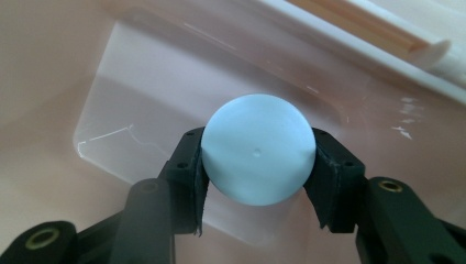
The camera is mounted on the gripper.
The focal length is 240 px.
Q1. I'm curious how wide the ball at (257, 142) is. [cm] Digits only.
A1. 3.9

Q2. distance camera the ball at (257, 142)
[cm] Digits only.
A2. 8.1

